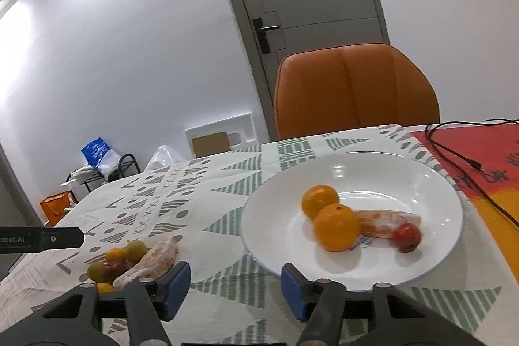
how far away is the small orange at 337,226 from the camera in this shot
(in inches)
approximately 8.3in
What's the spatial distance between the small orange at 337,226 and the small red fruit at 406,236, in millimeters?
approximately 60mm
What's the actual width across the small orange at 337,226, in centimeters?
approximately 3.9cm
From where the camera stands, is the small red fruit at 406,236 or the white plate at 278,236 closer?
the small red fruit
